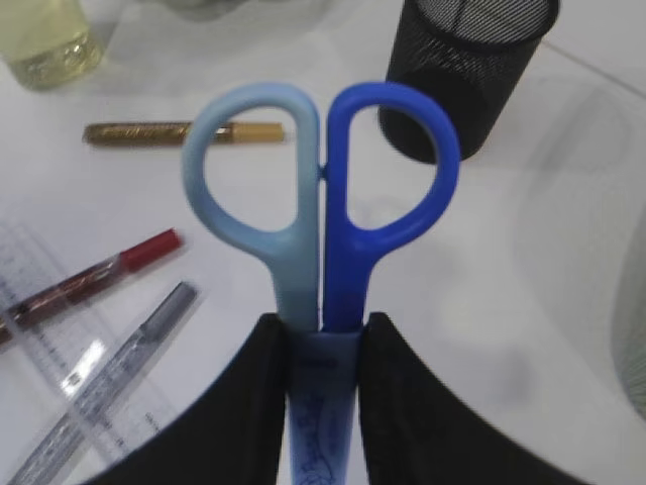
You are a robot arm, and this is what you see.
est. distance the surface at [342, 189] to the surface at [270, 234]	0.7 inches
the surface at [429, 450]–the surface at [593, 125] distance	14.1 inches
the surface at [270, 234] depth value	4.1 inches
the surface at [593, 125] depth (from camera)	14.2 inches
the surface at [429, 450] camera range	2.6 inches
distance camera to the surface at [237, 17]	15.8 inches
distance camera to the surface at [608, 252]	12.3 inches
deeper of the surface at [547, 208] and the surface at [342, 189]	the surface at [547, 208]
